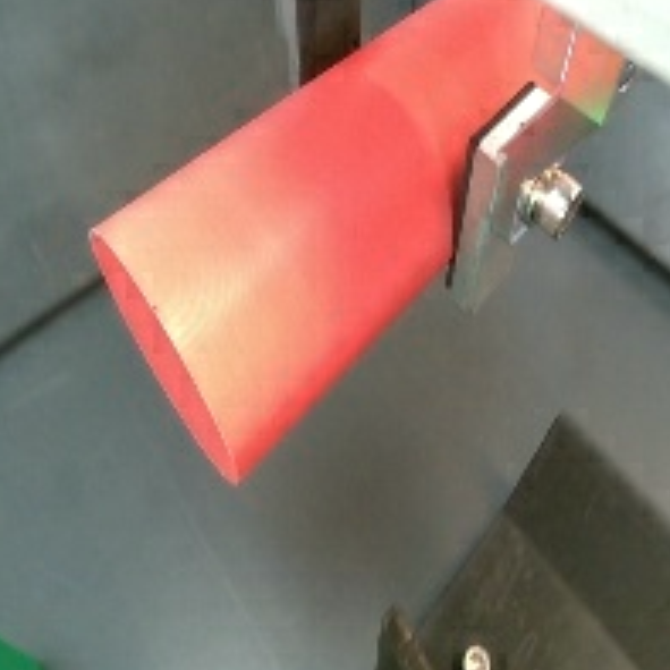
Q: Can you tell how far the point at (399, 644) is from the camera? (in centimeters)
A: 14.6 cm.
Q: Estimate the distance between the camera and the point at (219, 658). (in centimeters)
A: 21.3 cm.
Q: What's the distance from my viewpoint to the point at (18, 5)? (in centimeters)
A: 26.5 cm.
Q: How far from the camera would you say the point at (664, 409) is? (in centimeters)
A: 25.4 cm.
Q: What is the distance between the camera and the point at (324, 369)? (in centimeters)
A: 12.4 cm.
Q: The point at (440, 532) is less than 37 cm from camera, true? True or false?
A: True.
Q: How far away from the viewer does the point at (460, 90) sit? (in centimeters)
A: 13.8 cm.
